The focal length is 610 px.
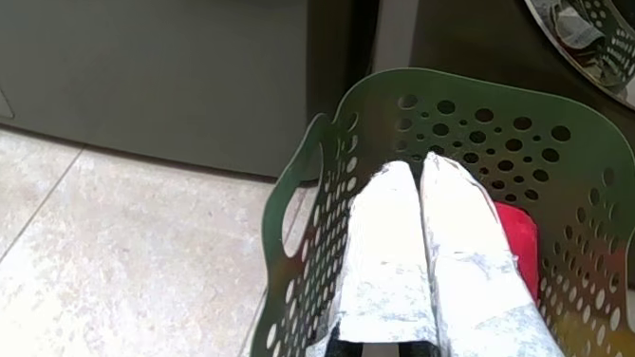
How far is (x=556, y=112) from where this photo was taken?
60.4cm

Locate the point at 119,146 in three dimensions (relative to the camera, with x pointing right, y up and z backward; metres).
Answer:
(-0.291, 0.047, -0.925)

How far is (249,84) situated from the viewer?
772 mm

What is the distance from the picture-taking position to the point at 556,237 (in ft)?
2.228

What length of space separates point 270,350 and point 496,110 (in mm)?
338

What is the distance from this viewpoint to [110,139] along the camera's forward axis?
918 mm

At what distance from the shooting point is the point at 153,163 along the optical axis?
0.950 m

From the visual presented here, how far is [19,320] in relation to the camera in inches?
30.56

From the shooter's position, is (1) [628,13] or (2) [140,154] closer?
(1) [628,13]

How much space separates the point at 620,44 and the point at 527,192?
0.208 m

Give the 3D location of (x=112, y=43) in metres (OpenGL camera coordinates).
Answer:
(-0.247, 0.164, -0.766)

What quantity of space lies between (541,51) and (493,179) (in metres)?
0.164

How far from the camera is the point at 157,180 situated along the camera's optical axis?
36.55 inches

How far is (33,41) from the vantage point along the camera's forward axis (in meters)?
0.795

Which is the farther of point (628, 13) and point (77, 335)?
point (77, 335)

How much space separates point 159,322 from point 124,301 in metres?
0.056

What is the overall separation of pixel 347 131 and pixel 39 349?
46.5 cm

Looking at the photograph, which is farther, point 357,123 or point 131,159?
point 131,159

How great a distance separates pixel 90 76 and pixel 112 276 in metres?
0.263

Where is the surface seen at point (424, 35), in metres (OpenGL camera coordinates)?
(0.111, 0.148, -0.631)

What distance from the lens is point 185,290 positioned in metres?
0.813
